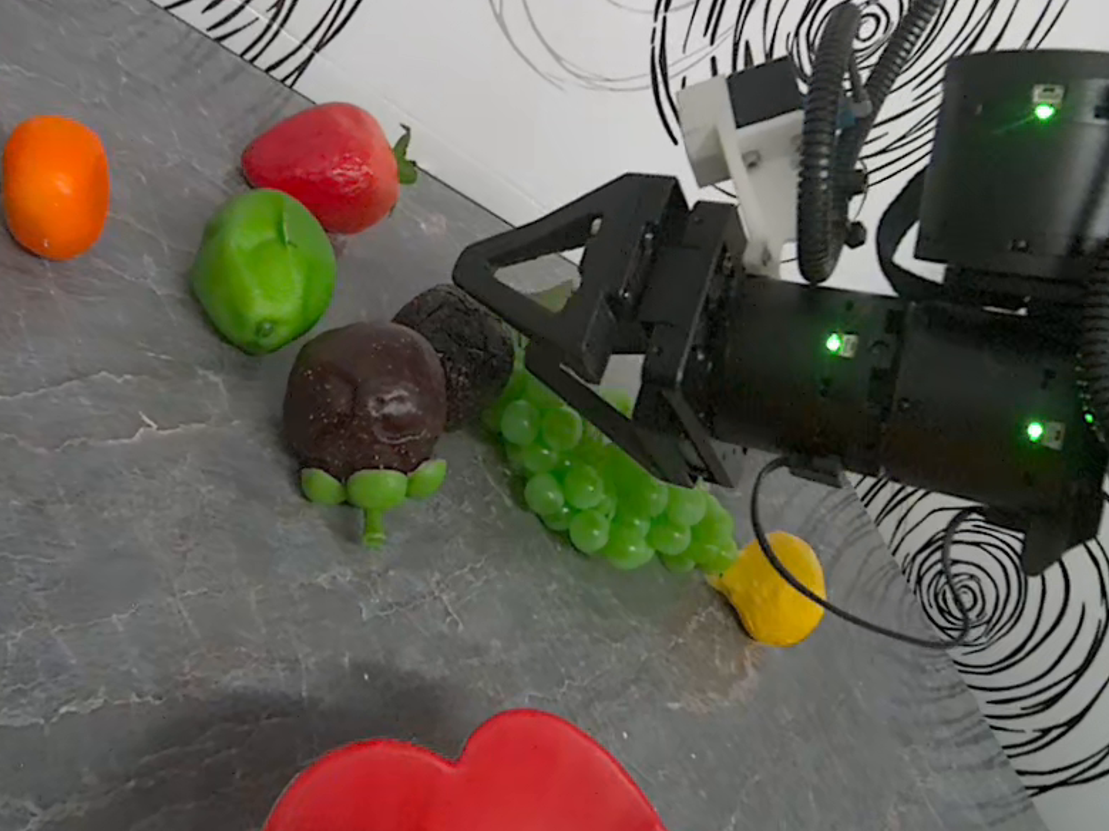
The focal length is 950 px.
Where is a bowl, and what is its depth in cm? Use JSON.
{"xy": [526, 823], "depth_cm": 27.4}
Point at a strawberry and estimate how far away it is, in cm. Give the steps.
Position in the image: (318, 158)
Edge pixels: (275, 127), (396, 199)
Size in pixels = √((396 - 275)² + (199 - 127)²) = 141 px
Physical size ≈ 6.5 cm
Depth = focal length × physical size / size in pixels = 950 × 6.5 / 141 = 43.8 cm
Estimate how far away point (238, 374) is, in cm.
36.4
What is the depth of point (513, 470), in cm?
45.1
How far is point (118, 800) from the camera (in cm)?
23.5
